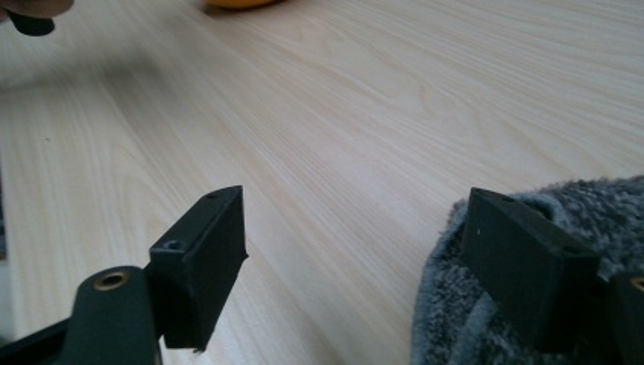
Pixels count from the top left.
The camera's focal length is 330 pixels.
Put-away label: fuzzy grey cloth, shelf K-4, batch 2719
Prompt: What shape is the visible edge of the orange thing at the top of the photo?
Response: Its visible lower edge is curved.

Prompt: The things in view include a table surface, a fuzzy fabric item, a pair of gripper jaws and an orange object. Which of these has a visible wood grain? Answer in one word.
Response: Table

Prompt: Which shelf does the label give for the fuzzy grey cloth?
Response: Shelf K-4

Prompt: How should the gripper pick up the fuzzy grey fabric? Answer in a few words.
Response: Pinch a fold and lift gently.

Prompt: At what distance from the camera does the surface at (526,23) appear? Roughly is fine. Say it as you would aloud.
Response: twenty-five centimetres

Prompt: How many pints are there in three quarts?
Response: There are six pints in three quarts.

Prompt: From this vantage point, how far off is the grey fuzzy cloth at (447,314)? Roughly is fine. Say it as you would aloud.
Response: eleven centimetres

